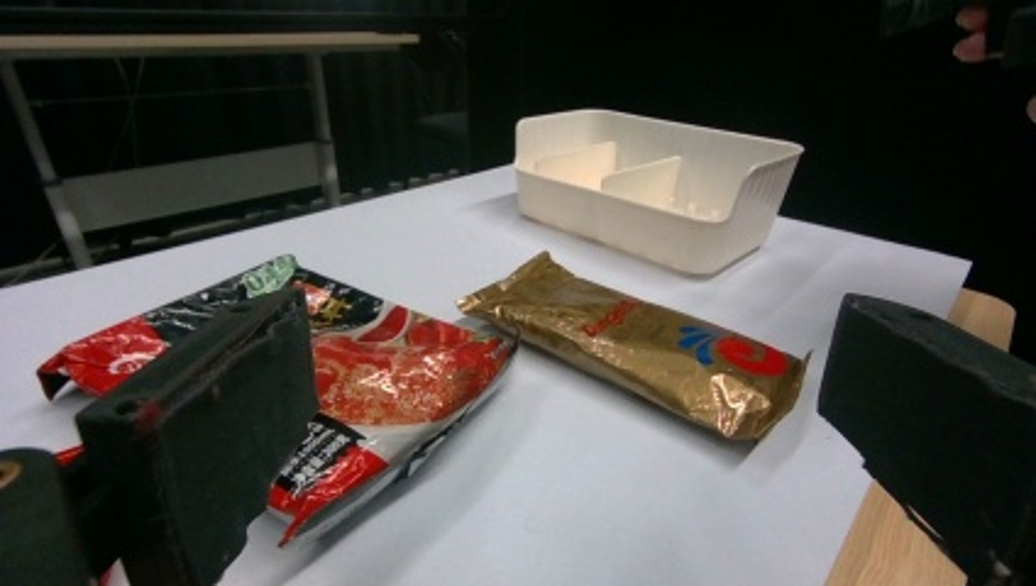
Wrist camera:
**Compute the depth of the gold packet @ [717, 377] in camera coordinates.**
10.7 inches

